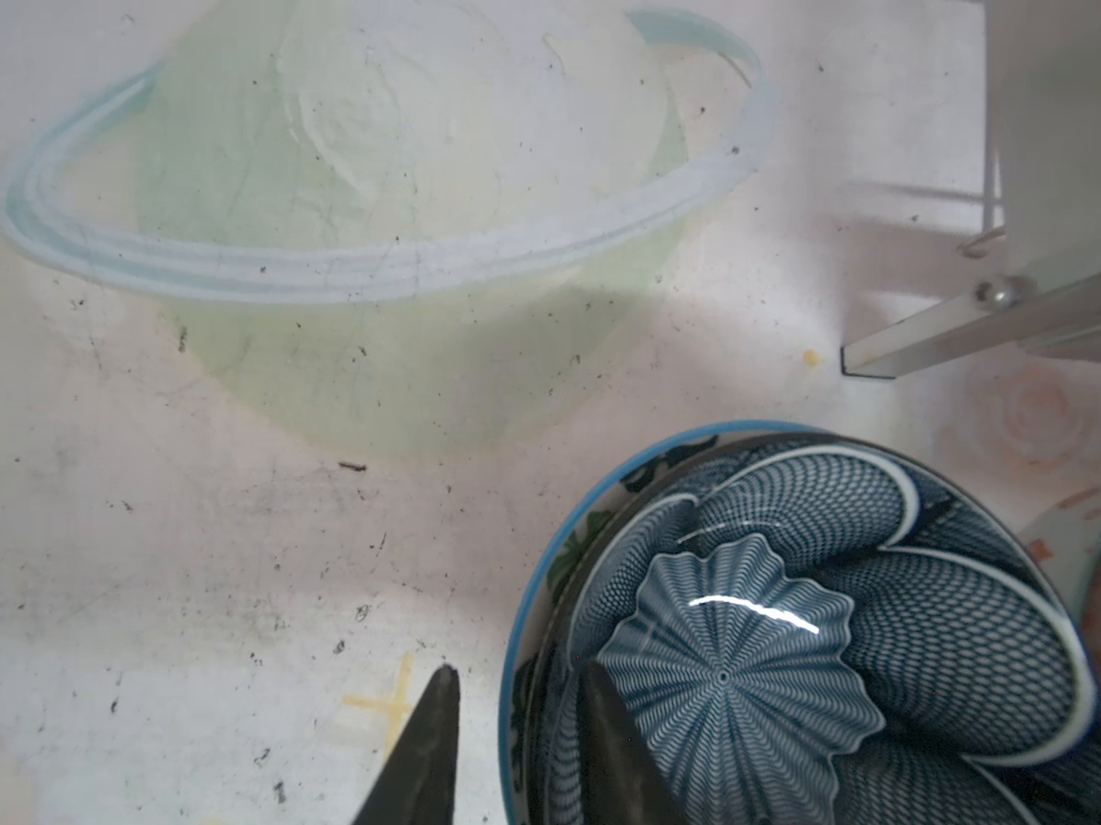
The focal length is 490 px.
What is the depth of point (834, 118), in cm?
19.0
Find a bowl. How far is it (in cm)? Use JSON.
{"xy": [826, 629], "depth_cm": 13.3}
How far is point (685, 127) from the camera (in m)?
0.186
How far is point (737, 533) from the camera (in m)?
0.131
